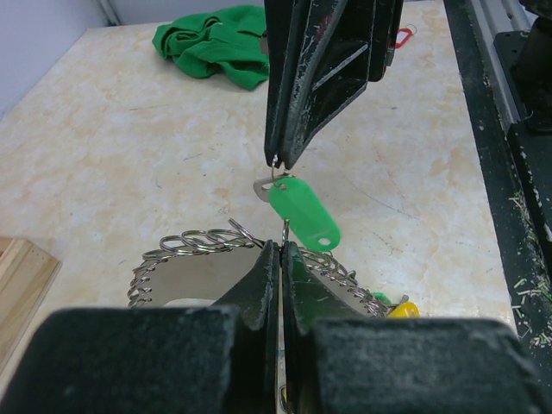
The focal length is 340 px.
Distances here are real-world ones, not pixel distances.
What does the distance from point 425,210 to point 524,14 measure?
40.0cm

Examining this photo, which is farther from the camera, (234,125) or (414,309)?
(234,125)

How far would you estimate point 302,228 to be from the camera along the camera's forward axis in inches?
6.41

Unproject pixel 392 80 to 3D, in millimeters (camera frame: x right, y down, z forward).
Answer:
(153, -173, 456)

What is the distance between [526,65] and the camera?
1.272 ft

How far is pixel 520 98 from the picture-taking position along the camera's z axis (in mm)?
383

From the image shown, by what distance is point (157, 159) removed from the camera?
17.11 inches

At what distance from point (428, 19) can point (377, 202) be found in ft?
1.230

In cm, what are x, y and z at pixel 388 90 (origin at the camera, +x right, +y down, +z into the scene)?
(14.3, -15.4, 44.4)

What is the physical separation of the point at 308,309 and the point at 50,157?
525mm

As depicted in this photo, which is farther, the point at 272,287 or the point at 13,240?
the point at 13,240

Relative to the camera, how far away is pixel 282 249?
0.135 m

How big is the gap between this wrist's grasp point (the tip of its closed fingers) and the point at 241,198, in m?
0.232

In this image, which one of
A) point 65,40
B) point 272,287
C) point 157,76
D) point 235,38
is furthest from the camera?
point 65,40

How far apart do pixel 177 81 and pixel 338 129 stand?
0.943 feet

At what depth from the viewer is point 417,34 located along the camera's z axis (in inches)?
20.21

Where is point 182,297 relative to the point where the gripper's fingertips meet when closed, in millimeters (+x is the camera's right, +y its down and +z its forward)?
(-46, 22, 6)

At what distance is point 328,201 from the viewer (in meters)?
0.355

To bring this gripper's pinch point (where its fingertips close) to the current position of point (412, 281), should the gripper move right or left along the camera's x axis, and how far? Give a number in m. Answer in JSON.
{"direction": "right", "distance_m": 0.114}

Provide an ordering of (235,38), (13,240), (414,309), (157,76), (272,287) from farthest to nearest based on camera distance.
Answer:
(157,76), (235,38), (13,240), (414,309), (272,287)

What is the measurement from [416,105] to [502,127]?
0.336 feet

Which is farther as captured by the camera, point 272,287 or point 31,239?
point 31,239

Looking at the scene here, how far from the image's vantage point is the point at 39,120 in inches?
21.06

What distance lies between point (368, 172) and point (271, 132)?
0.797ft

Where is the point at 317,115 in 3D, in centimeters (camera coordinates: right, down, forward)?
(1.9, -4.7, 17.1)

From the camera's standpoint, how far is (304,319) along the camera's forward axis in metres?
0.071

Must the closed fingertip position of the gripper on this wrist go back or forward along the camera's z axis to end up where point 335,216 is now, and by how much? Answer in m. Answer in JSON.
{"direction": "forward", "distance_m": 0.193}
